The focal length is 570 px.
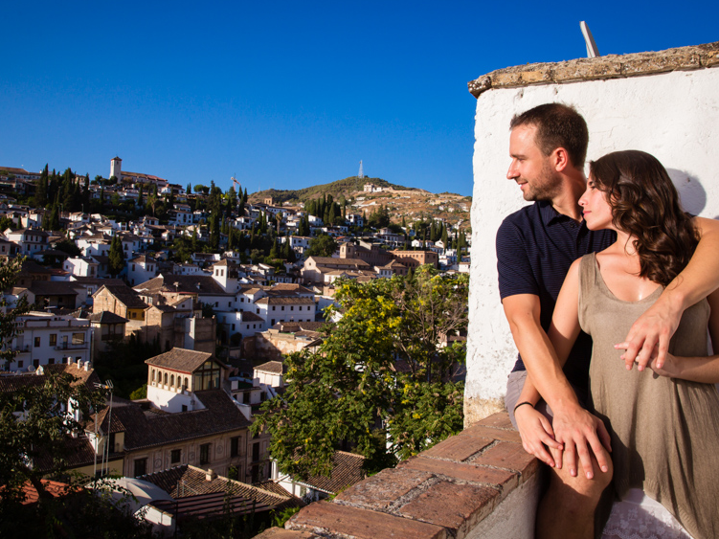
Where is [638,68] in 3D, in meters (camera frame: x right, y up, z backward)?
(1.23, 0.89, -2.59)

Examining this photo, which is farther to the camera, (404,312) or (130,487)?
(130,487)

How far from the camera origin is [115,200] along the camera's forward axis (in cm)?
7679

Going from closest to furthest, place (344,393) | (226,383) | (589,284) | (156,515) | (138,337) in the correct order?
1. (589,284)
2. (344,393)
3. (156,515)
4. (226,383)
5. (138,337)

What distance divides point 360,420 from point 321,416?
552mm

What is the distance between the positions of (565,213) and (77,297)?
4914cm

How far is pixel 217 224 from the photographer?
6977cm

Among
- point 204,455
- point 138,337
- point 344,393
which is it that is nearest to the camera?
point 344,393

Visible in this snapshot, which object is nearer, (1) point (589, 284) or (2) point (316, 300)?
(1) point (589, 284)

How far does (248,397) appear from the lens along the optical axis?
29.3 meters

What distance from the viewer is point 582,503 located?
1.73 meters

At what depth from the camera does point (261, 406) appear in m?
7.80

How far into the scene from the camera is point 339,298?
8534mm

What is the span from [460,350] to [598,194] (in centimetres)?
639

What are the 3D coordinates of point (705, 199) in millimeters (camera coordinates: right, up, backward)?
(1434, 291, -2461)

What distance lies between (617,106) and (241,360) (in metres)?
41.3

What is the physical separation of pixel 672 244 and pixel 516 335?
1.75ft

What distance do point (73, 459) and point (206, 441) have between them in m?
5.19

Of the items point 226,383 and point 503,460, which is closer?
point 503,460

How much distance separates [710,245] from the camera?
177 centimetres

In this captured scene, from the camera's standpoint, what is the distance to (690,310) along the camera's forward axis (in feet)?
5.62

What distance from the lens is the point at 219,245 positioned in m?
67.6

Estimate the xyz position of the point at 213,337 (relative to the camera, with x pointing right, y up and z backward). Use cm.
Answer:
(-1104, -512, -4247)
